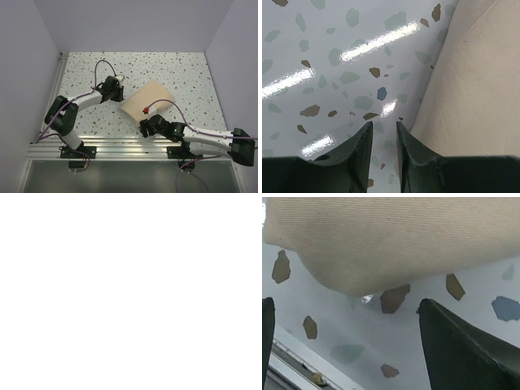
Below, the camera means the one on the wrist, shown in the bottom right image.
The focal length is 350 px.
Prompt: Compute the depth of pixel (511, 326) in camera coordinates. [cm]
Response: It's roughly 18.9 centimeters from the lens.

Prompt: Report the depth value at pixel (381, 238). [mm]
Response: I'd estimate 119 millimeters.

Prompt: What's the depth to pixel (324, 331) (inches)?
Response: It's about 7.8 inches away.

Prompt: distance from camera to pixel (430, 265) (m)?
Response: Roughly 0.124 meters.

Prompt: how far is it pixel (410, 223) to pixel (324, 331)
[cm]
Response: Somewhere around 10.6 centimeters.

